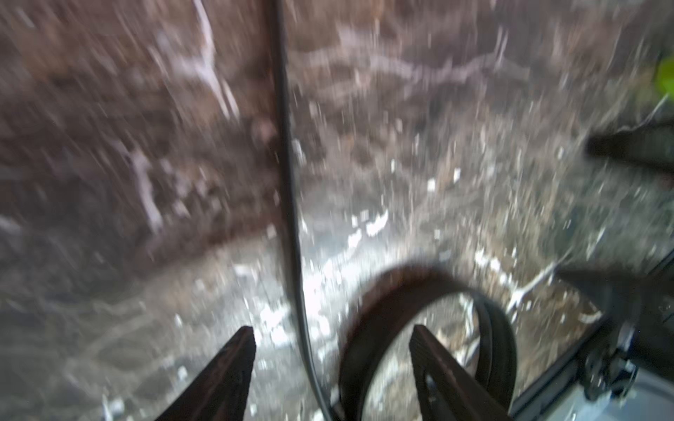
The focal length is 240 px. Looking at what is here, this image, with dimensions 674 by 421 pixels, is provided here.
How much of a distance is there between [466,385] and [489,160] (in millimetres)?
206

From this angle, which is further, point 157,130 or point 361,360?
point 361,360

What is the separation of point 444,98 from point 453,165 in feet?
0.17

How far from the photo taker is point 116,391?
133mm

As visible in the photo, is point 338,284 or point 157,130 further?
point 338,284

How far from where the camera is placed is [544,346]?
0.923 ft

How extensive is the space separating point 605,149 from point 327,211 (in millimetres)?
149

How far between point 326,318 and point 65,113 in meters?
0.18

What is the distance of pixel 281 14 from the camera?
14.4 centimetres

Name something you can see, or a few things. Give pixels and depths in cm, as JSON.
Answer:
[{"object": "belt", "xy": [284, 145], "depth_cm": 15.2}]

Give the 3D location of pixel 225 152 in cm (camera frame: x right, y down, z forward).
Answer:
(-6.3, -2.9, 14.0)

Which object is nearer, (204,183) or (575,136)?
(204,183)

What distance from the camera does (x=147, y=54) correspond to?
123 millimetres

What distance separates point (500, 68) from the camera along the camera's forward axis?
0.21m

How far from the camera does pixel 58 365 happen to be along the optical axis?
0.402ft

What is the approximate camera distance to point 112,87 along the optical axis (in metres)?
0.12

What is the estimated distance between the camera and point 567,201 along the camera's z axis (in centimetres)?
26.9

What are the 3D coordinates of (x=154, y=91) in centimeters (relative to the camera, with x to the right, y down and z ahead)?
(-9.4, -5.6, 12.6)
